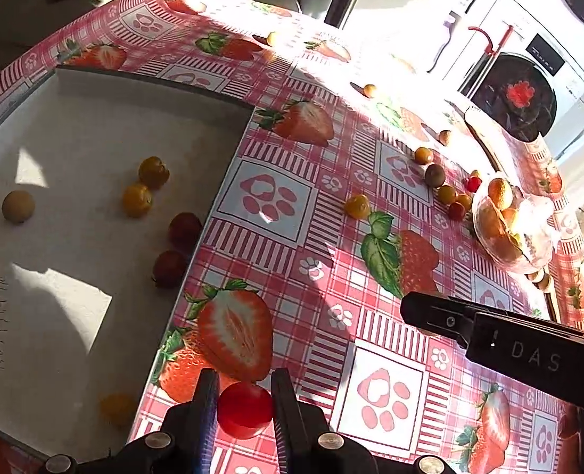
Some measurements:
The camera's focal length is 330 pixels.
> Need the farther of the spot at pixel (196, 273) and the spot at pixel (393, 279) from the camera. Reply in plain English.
The spot at pixel (393, 279) is farther.
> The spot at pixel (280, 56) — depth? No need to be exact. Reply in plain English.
About 16 in from the camera.
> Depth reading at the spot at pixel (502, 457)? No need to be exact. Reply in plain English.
It's about 8 in away.
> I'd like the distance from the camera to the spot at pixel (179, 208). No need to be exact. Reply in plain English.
Depth: 9 in.
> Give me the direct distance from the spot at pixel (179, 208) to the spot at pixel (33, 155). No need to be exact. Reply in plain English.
roughly 6 in
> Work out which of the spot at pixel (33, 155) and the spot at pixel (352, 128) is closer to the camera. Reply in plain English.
Pretty sure it's the spot at pixel (33, 155).
